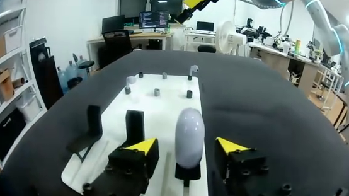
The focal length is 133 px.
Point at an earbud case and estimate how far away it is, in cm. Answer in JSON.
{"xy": [189, 135], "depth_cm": 9.2}
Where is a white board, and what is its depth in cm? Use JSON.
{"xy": [164, 108], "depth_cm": 20.6}
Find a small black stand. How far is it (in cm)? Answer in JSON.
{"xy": [188, 172], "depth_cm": 9.1}
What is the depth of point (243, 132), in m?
0.174
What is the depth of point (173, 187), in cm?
9.7
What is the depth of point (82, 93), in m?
0.242
